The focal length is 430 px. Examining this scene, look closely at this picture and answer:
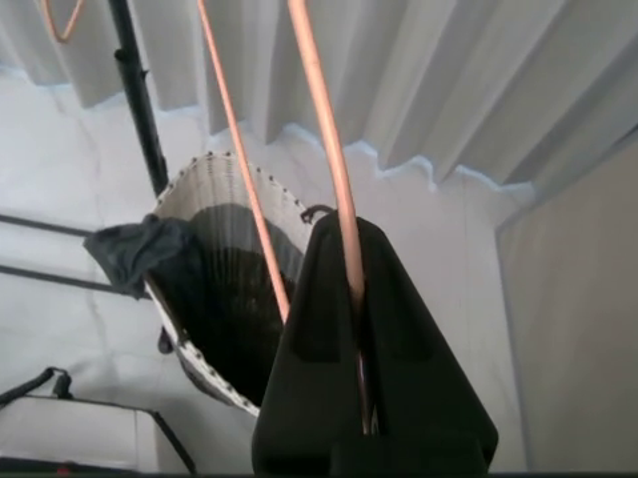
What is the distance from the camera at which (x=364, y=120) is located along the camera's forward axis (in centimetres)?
139.0

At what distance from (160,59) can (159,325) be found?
0.770m

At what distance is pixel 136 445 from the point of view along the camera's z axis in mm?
738

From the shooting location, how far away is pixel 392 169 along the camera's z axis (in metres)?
1.486

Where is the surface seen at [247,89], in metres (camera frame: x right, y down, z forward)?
(-0.220, -0.456, 1.311)

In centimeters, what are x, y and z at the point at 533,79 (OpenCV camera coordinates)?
(56.3, -42.0, 113.4)

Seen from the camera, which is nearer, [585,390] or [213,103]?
[585,390]

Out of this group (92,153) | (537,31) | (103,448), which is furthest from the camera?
(92,153)

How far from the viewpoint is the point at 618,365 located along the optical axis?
928 mm

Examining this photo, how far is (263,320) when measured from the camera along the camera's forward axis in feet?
3.722

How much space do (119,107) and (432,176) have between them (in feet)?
3.532

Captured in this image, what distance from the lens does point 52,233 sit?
117.5 centimetres

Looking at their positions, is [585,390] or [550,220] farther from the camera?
[550,220]

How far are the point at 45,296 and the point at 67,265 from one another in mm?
95

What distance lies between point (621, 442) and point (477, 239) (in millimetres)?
682

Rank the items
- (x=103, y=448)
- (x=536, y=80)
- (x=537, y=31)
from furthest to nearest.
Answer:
(x=536, y=80)
(x=537, y=31)
(x=103, y=448)

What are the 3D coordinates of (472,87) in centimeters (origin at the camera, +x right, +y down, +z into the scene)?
(41.8, -41.5, 117.9)

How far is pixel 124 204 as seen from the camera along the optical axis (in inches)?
49.60

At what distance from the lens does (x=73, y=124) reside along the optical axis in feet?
4.425

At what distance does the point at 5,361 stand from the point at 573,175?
5.067 feet

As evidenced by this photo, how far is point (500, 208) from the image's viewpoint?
1.491m

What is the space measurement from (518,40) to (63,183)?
129.2 cm

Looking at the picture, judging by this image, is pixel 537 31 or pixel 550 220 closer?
pixel 537 31
